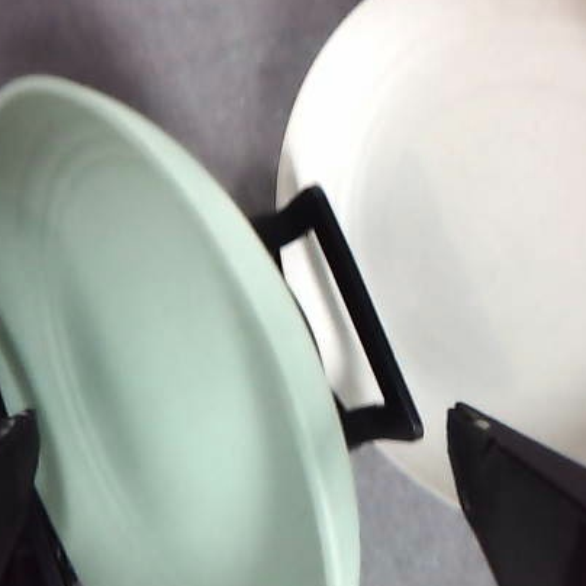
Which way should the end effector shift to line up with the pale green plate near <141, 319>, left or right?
Left.
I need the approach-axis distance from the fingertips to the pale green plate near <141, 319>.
73 mm.
